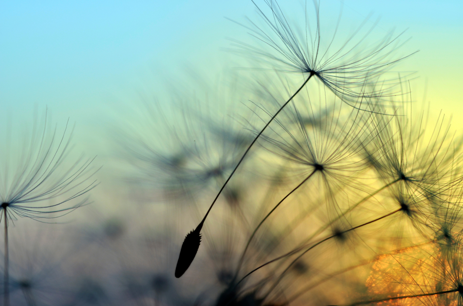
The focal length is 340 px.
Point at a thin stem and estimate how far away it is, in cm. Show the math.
Location: (313, 246)
Edges: (235, 285), (400, 209)
Size in the image = sqrt((400 - 235)^2 + (285 - 209)^2) = 182 px
Actual size: about 1.3 cm
Distance = focal length * actual size / size in the image = 340 * 1.3 / 182 = 2.4 cm
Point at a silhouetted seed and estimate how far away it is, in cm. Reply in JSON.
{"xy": [188, 251], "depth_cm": 2.1}
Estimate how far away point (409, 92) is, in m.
0.026
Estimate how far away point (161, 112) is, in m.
0.025
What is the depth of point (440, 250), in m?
0.025
